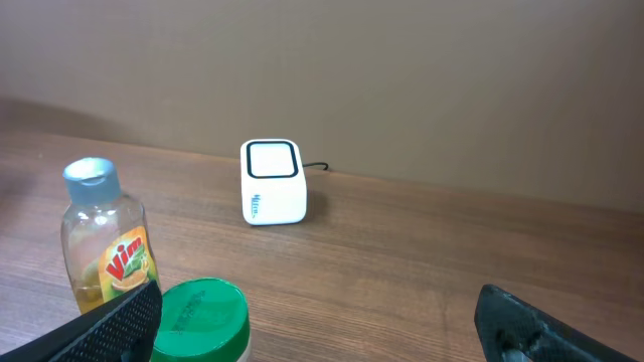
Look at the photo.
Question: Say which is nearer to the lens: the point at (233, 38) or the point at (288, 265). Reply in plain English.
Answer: The point at (288, 265) is closest.

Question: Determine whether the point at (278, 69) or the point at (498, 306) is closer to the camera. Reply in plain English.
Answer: It looks like the point at (498, 306) is nearer.

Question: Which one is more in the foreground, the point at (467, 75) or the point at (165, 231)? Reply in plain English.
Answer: Should be the point at (165, 231).

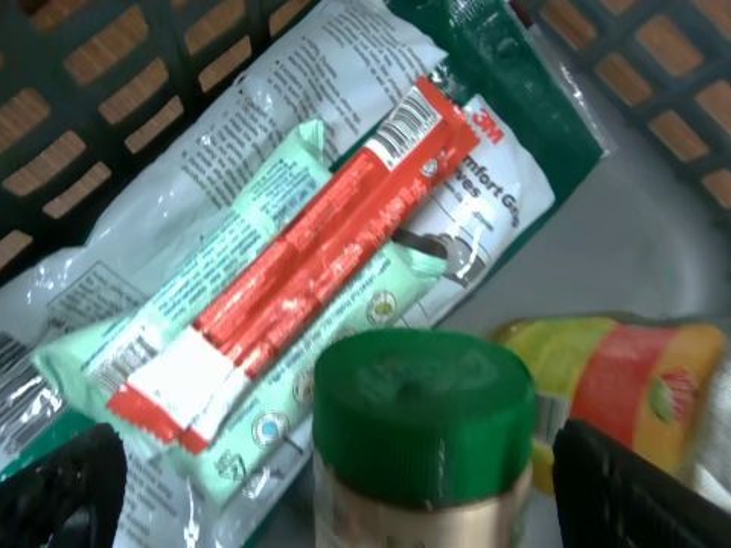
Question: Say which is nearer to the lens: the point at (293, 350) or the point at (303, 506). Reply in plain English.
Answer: The point at (293, 350) is closest.

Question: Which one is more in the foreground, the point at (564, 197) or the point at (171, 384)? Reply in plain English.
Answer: Should be the point at (171, 384).

